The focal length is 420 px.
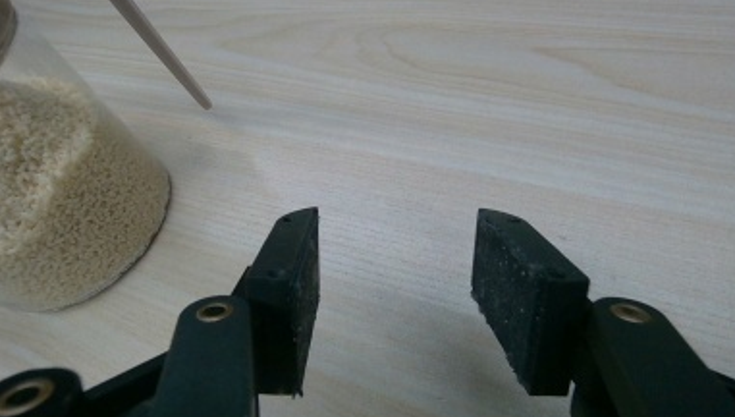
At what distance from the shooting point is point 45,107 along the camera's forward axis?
118 mm

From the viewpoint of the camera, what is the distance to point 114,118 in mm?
150

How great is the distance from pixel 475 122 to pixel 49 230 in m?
0.151

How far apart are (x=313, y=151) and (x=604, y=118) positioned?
0.365ft

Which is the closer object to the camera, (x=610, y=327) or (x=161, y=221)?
(x=610, y=327)

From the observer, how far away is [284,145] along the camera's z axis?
0.176 meters

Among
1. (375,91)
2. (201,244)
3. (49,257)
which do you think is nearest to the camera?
(49,257)

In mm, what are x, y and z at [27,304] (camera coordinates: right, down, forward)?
(-116, 33, 140)

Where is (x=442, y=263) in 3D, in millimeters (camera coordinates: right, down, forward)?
(24, 18, 136)

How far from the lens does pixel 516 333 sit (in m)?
0.079

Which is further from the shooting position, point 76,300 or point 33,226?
point 76,300

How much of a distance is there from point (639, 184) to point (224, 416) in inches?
5.67

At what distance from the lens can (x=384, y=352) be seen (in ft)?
0.408

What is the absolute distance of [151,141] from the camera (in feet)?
0.633

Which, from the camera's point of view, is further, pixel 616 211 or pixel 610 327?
pixel 616 211

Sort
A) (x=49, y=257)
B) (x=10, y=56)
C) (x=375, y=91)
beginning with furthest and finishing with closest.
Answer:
(x=375, y=91)
(x=49, y=257)
(x=10, y=56)

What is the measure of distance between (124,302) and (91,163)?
51mm

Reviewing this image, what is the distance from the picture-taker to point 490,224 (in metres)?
0.093

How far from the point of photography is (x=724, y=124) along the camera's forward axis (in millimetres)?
146

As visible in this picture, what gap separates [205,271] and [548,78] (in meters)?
0.153

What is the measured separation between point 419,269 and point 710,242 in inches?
3.42

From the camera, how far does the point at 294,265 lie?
0.247 ft

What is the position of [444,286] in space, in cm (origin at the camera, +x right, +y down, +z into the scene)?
(2.4, 2.5, 13.2)
